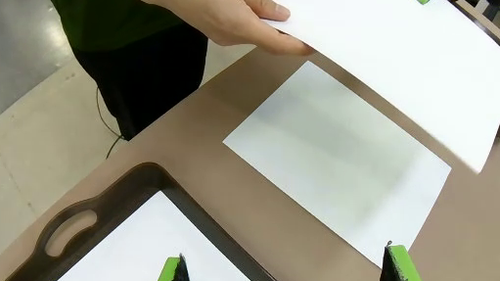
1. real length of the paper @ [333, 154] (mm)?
Roughly 295 mm.
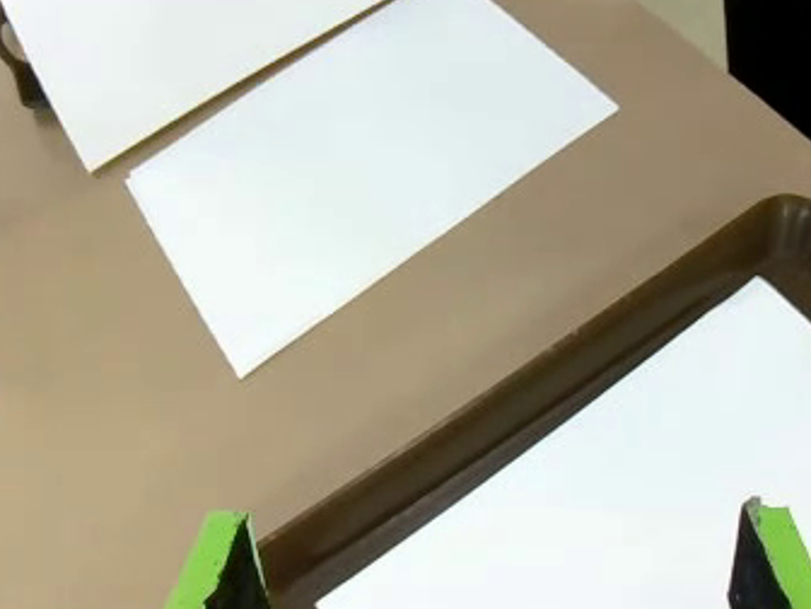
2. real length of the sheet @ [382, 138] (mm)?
Roughly 295 mm.
